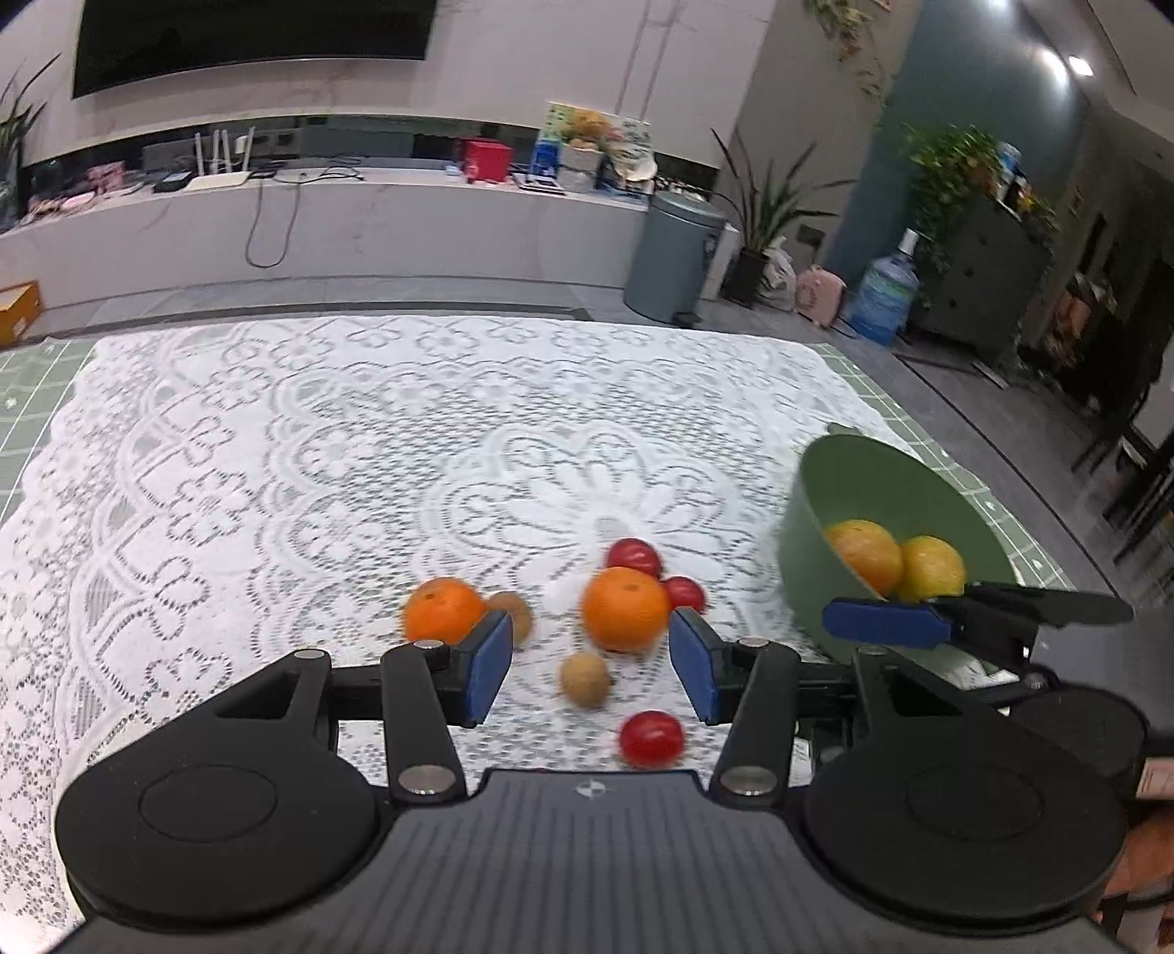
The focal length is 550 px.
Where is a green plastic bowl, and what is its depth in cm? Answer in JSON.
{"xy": [850, 475], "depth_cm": 39.8}
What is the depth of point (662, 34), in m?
1.429
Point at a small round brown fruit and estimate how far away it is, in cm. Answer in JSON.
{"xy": [585, 677], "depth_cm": 25.8}
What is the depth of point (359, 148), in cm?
146.4
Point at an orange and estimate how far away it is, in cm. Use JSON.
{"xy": [625, 607], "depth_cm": 27.9}
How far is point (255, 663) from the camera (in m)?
0.233
